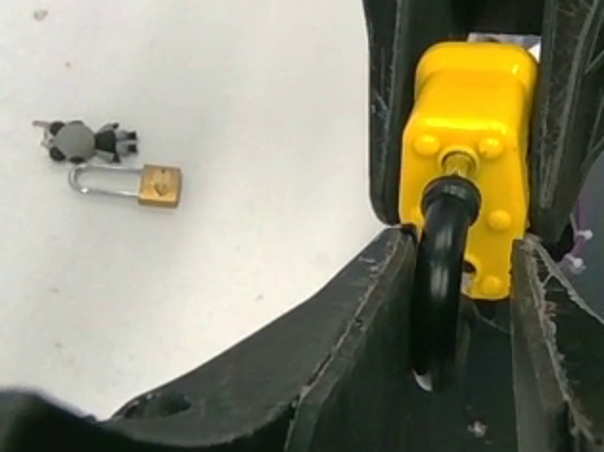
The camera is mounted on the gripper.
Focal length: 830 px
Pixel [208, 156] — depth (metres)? It's roughly 0.670 m from the lens.
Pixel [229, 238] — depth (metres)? It's roughly 0.638 m from the lens.
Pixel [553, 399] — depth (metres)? It's roughly 0.075 m from the lens.
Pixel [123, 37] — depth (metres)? It's roughly 0.711 m from the lens.
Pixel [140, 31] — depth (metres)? It's roughly 0.718 m from the lens.
